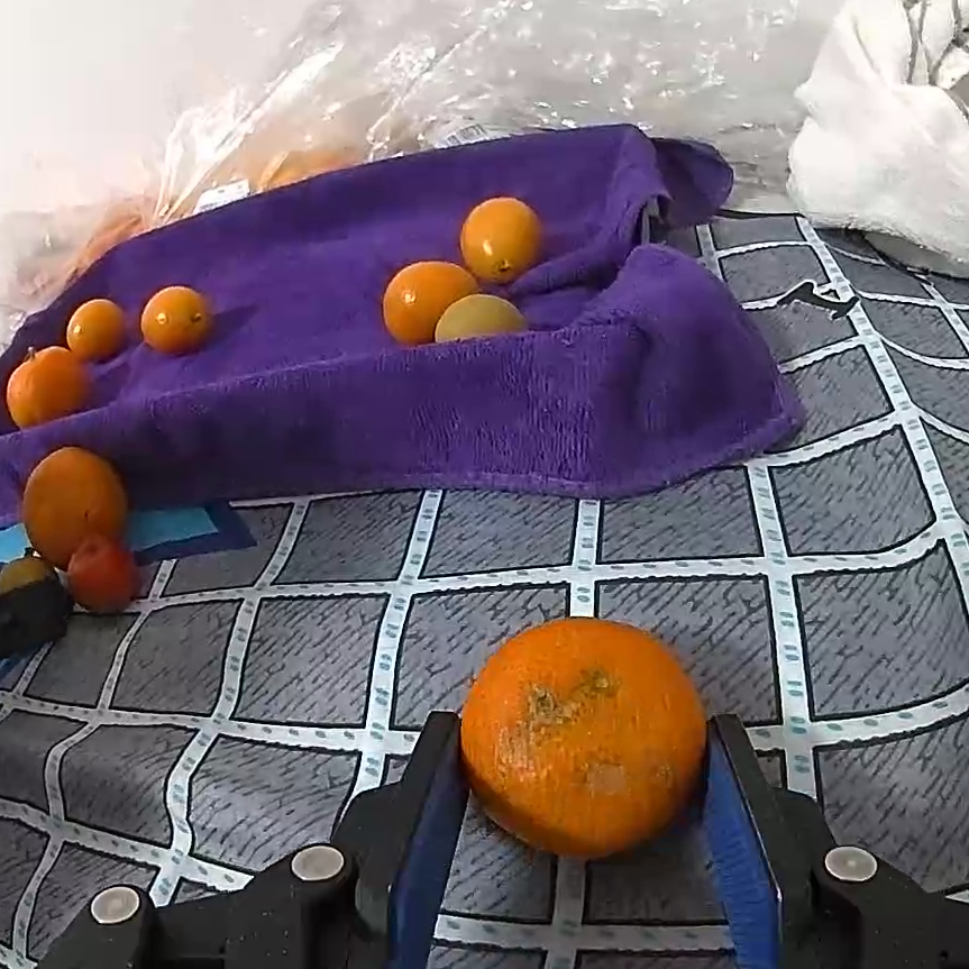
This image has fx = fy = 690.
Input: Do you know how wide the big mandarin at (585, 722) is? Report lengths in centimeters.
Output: around 3.9 cm
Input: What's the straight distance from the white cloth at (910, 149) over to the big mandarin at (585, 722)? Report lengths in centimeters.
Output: around 22.8 cm
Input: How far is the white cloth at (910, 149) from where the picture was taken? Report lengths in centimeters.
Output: around 19.7 cm
